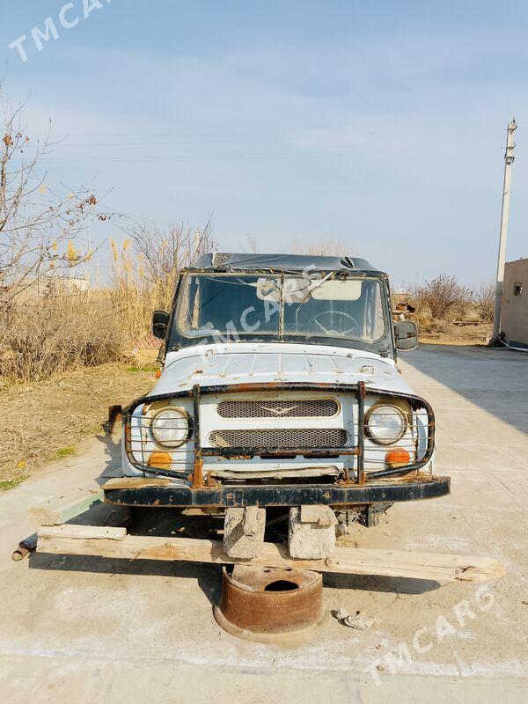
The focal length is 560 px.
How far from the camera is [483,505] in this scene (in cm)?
494

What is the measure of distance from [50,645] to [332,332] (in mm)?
2836

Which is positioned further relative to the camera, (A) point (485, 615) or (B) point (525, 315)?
(B) point (525, 315)

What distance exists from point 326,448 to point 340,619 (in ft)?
3.18

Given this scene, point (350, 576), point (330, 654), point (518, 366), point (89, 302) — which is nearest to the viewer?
point (330, 654)

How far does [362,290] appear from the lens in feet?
15.1

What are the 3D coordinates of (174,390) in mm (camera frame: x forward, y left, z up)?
(3330, 527, -226)

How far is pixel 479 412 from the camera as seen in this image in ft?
28.6

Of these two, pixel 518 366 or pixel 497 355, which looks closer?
pixel 518 366

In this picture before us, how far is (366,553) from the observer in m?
2.99

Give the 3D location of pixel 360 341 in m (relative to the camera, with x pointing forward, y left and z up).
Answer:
(4.47, -0.76, 0.08)

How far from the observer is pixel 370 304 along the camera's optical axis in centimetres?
461

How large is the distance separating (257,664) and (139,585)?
1095mm

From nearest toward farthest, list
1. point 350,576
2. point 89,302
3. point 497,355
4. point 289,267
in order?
point 350,576, point 289,267, point 89,302, point 497,355

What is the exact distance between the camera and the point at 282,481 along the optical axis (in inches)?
124

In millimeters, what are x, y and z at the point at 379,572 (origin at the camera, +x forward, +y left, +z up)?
(2928, -600, -1144)

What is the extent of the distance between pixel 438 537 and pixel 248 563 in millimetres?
1881

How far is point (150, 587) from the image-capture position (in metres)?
3.54

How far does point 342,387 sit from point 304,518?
0.74 meters

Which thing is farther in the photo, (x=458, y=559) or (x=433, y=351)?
(x=433, y=351)

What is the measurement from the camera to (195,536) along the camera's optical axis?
13.5 feet

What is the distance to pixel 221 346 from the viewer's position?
14.3 ft

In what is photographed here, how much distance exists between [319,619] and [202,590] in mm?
786
